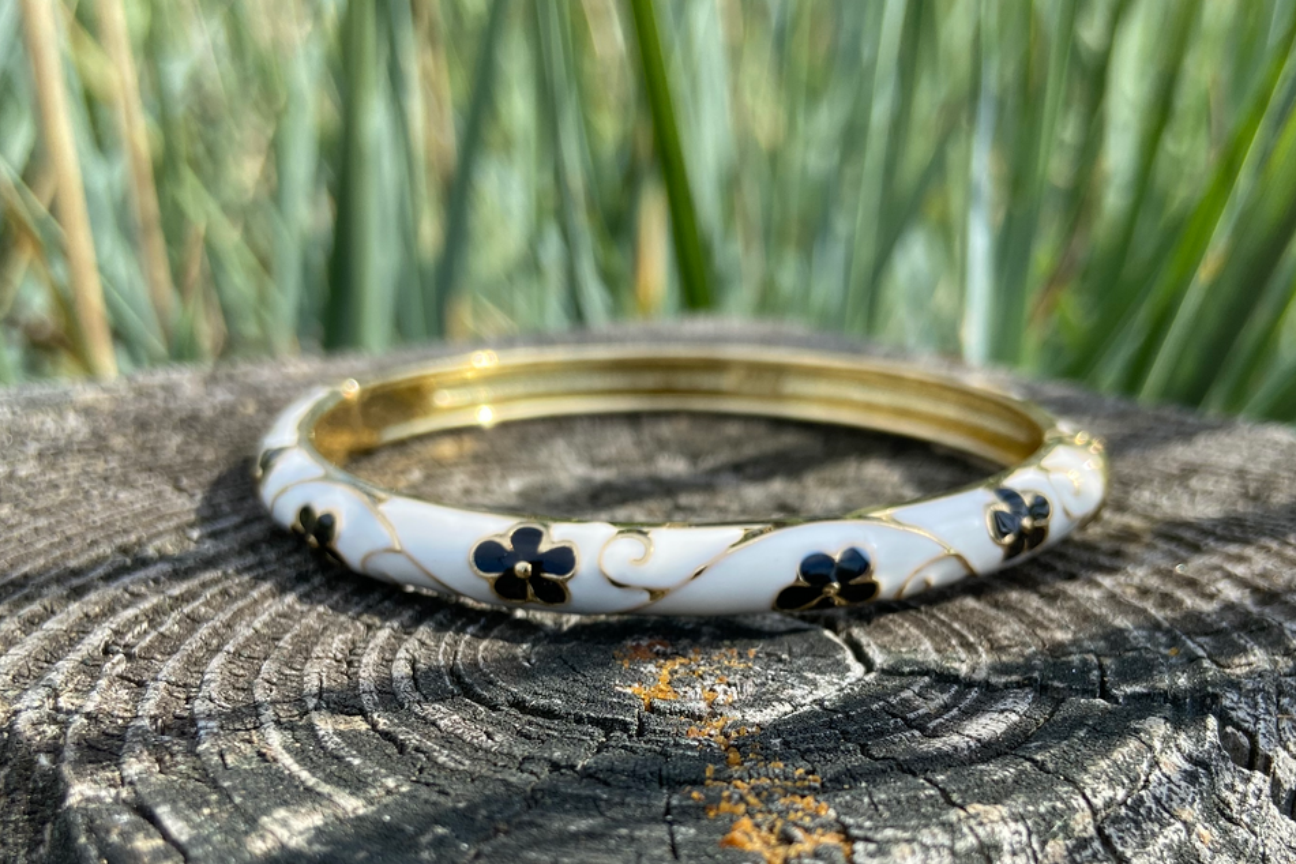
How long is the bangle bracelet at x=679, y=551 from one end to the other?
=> 0.058 meters.
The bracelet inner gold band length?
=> 0.066 meters.
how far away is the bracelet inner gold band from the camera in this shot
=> 0.174 meters.
